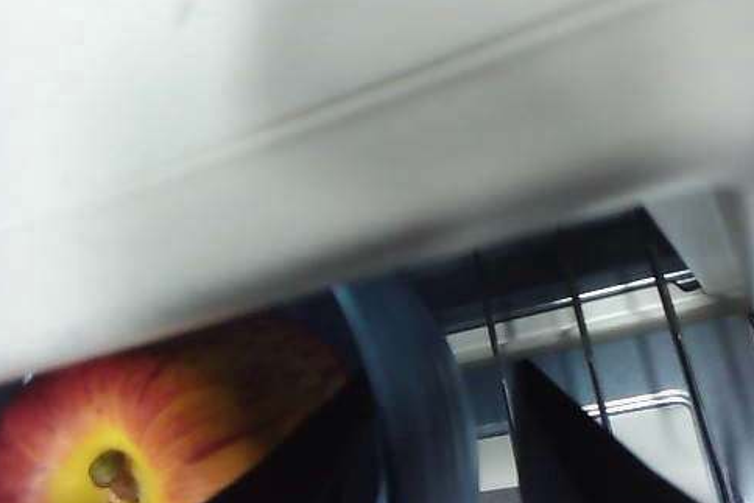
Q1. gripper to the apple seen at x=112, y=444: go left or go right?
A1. left

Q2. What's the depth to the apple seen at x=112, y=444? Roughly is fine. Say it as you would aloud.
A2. twelve centimetres

